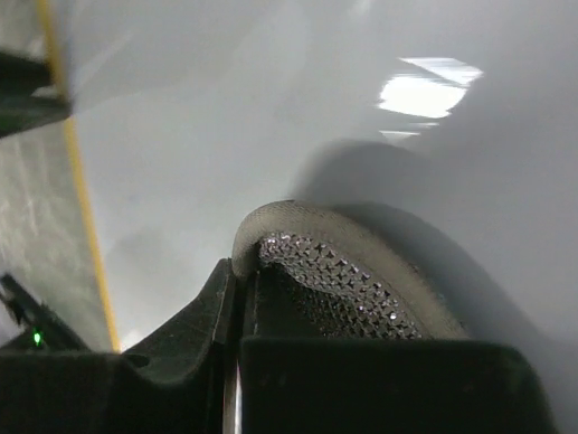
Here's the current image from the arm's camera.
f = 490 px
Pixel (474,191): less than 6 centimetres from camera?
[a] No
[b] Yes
a
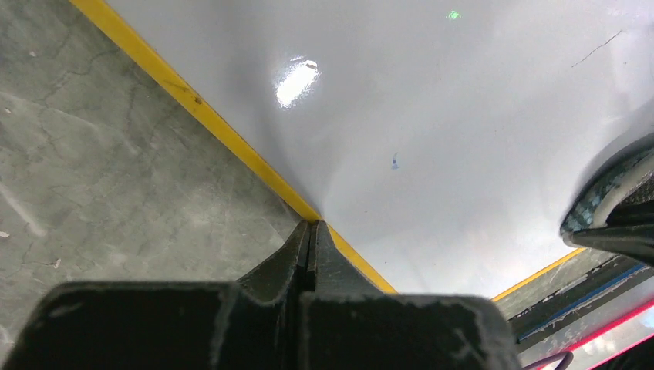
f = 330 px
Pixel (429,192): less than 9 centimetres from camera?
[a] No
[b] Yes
a
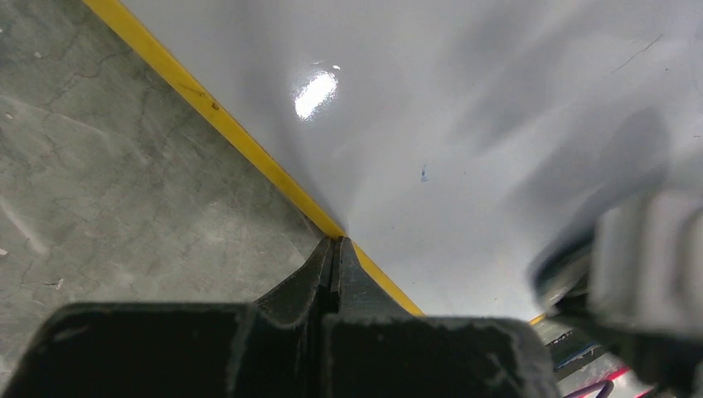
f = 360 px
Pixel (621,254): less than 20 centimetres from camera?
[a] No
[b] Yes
b
